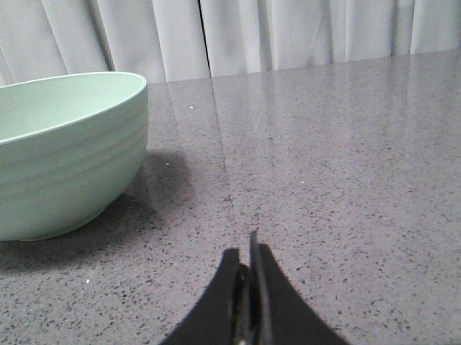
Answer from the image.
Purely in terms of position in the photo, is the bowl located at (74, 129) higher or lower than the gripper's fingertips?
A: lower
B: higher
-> B
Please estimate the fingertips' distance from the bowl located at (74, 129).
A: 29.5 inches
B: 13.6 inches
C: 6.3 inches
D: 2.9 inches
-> C
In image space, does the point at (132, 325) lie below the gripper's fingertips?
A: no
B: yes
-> B
